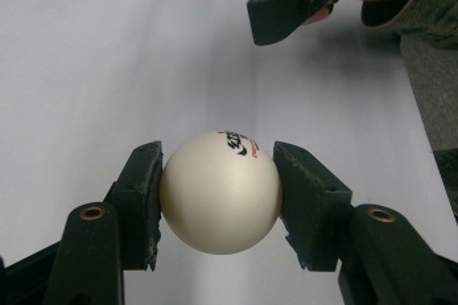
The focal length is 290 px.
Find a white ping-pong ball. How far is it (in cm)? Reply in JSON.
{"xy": [221, 192], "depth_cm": 6.8}
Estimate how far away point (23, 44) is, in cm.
30.1
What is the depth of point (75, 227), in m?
0.060
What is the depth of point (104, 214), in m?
0.063
